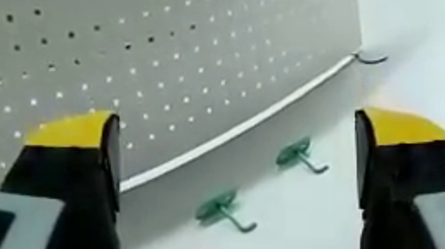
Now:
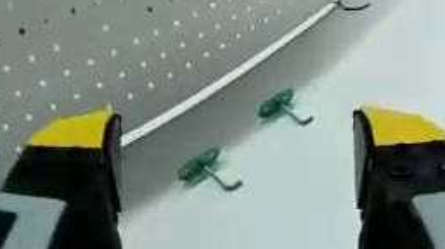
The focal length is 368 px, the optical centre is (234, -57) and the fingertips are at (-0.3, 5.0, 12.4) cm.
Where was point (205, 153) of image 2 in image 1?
[221, 195]
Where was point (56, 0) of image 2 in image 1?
[87, 42]
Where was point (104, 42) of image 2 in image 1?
[131, 85]
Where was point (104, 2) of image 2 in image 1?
[134, 46]
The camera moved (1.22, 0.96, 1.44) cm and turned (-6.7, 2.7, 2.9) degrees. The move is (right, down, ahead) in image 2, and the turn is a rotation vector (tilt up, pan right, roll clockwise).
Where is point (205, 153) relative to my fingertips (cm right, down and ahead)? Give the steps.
Match in image 1: (221, 195)
Lens distortion: too large to triangulate
Estimated depth ≈ 28.1 cm
Right of the camera ≈ -2.6 cm
Down from the camera ≈ 18.2 cm
Offset = (right, down, depth) − fingertips = (-2.6, 18.2, 28.1) − (-0.3, 5.0, 12.4) = (-2.3, 13.2, 15.7) cm
If I closed now, would that point be between the fingertips? no
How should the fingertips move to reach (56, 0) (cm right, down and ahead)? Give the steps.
Match in image 1: (87, 42)
Lens distortion: too large to triangulate
Estimated depth ≈ 29.1 cm
Right of the camera ≈ -15.5 cm
Down from the camera ≈ 5.0 cm
Offset = (right, down, depth) − fingertips = (-15.5, 5.0, 29.1) − (-0.3, 5.0, 12.4) = (-15.2, 0.0, 16.7) cm
If I closed now, would that point be between the fingertips? no
